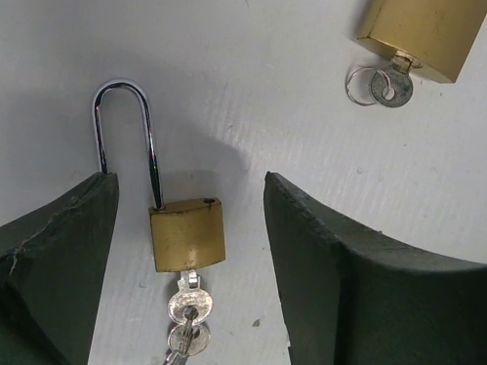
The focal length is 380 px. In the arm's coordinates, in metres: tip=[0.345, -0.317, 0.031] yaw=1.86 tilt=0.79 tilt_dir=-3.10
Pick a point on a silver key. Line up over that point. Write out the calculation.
Silver key: pixel (191, 296)
Where the gripper would land: (181, 173)
Error right in the picture ≈ 0.004 m
Error up in the picture ≈ -0.056 m
Picture right, in the arm's axes = (cos(yaw), sin(yaw)) = (cos(1.86), sin(1.86)) = (-0.285, 0.958)
Picture up, in the arm's axes = (-sin(yaw), cos(yaw)) = (-0.958, -0.285)
Move = error right * picture right + error up * picture up = 0.004 * (-0.285, 0.958) + (-0.056) * (-0.958, -0.285) = (0.053, 0.020) m
New position = tip + move = (0.345, -0.317) + (0.053, 0.020) = (0.398, -0.297) m
Length of the move = sqrt(0.053^2 + 0.020^2) = 0.057 m
Lined up before moving (within 0.02 m)? 0.057 >= 0.02, so no
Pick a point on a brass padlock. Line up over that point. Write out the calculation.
Brass padlock: pixel (427, 9)
Where the gripper would land: (181, 173)
Error right in the picture ≈ 0.098 m
Error up in the picture ≈ 0.069 m
Picture right, in the arm's axes = (cos(yaw), sin(yaw)) = (cos(1.86), sin(1.86)) = (-0.285, 0.958)
Picture up, in the arm's axes = (-sin(yaw), cos(yaw)) = (-0.958, -0.285)
Move = error right * picture right + error up * picture up = 0.098 * (-0.285, 0.958) + 0.069 * (-0.958, -0.285) = (-0.094, 0.074) m
New position = tip + move = (0.345, -0.317) + (-0.094, 0.074) = (0.251, -0.243) m
Length of the move = sqrt((-0.094)^2 + 0.074^2) = 0.120 m
Lined up before moving (within 0.02 m)? 0.120 >= 0.02, so no
